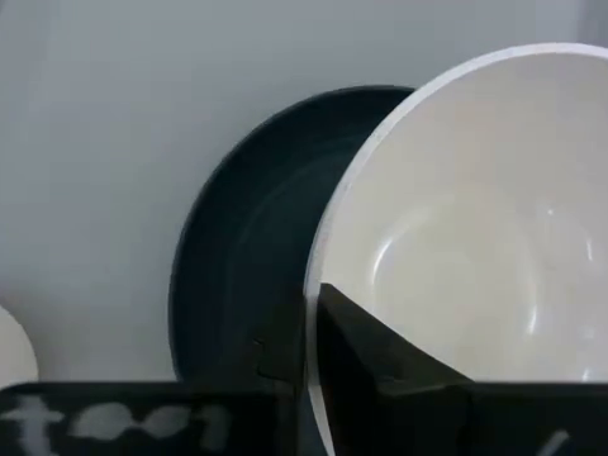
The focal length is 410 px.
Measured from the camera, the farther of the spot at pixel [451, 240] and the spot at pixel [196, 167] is the spot at pixel [196, 167].
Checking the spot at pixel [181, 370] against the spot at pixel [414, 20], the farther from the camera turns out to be the spot at pixel [414, 20].
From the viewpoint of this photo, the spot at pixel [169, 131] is 19.2 cm away.
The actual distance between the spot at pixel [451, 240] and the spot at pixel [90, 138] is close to 16.2 cm.
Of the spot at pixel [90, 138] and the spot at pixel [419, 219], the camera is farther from the spot at pixel [90, 138].
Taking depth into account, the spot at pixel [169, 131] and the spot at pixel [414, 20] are 14.7 cm apart.
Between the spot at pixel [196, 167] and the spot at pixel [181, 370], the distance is 9.3 cm.
